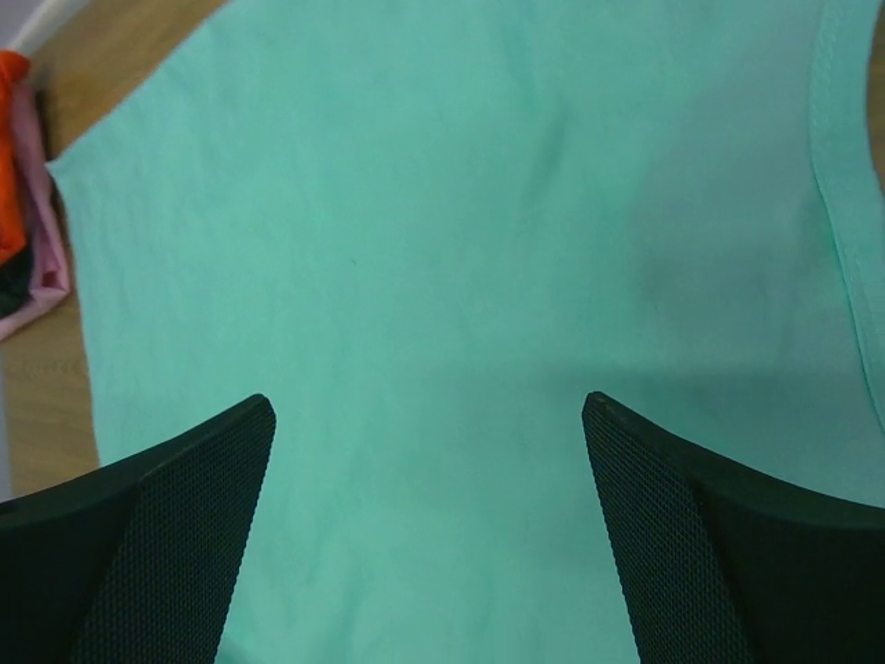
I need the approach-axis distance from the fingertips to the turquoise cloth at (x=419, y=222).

12.7 cm.

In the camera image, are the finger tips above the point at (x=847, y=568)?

Yes.

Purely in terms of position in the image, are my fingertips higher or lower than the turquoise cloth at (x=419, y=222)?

Lower.

